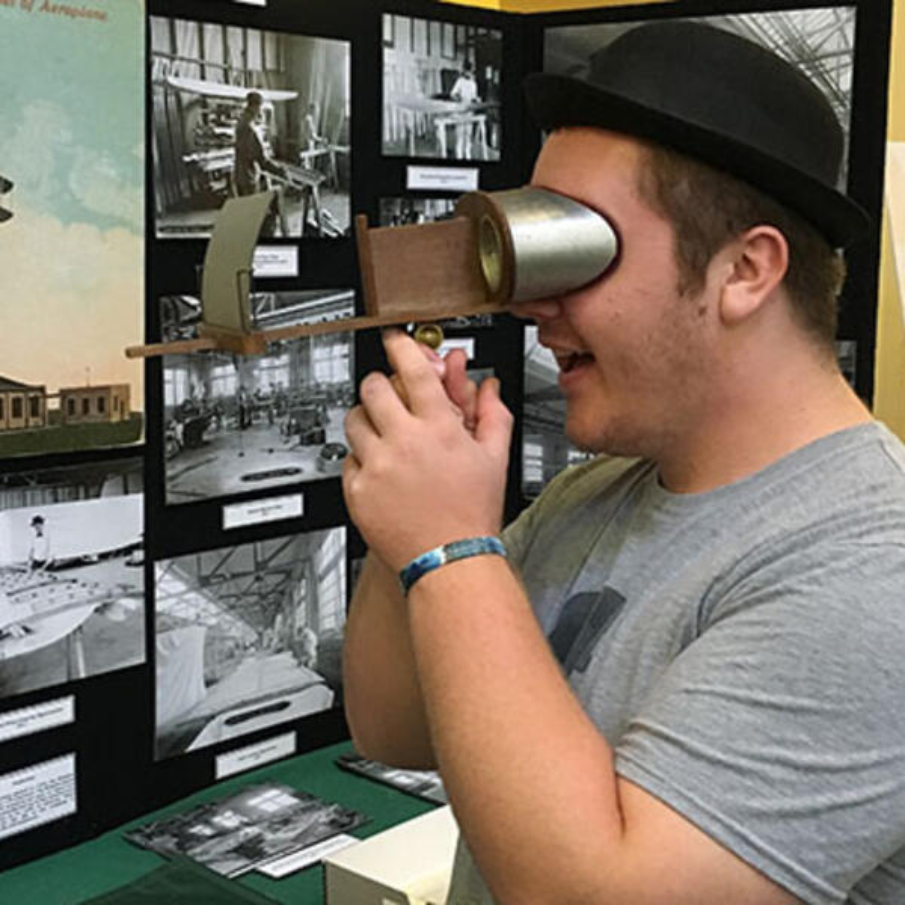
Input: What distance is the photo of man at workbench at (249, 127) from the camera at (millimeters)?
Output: 2098 millimeters
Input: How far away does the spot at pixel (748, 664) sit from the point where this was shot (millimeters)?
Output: 1381 millimeters
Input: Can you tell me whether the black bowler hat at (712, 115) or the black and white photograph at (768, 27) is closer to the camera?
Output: The black bowler hat
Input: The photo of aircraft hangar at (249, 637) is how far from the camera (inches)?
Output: 86 inches
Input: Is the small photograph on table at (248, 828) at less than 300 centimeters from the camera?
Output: Yes
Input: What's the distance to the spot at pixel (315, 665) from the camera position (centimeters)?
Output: 227 centimeters
